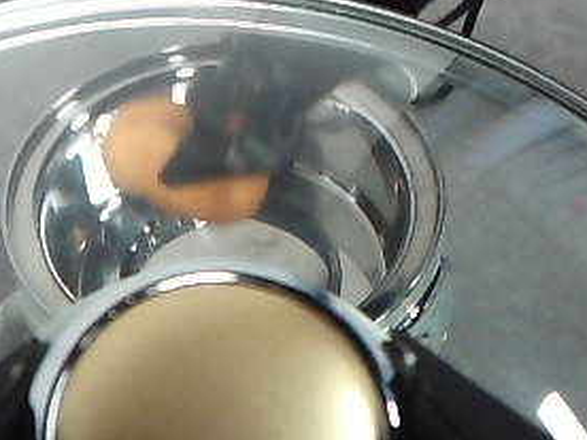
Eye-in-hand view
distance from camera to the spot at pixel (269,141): 218 millimeters
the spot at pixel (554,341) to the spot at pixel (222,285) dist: 115 millimeters
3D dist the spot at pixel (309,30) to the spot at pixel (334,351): 120 millimeters
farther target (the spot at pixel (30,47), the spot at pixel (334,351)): The spot at pixel (30,47)
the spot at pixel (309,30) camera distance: 214 millimeters
